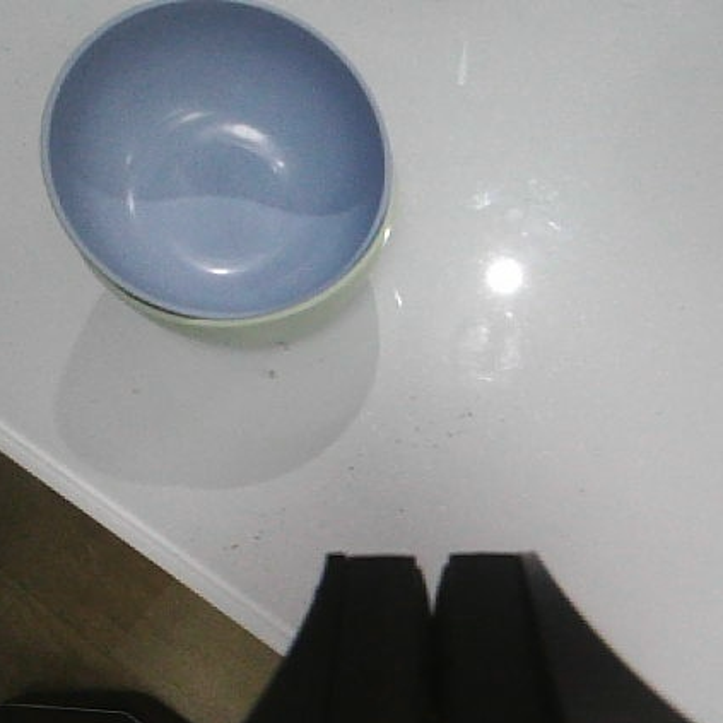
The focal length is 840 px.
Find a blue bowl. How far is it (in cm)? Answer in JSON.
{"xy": [219, 161], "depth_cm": 38.8}
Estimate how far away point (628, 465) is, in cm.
36.4
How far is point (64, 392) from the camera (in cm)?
37.4
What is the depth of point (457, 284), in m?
0.401
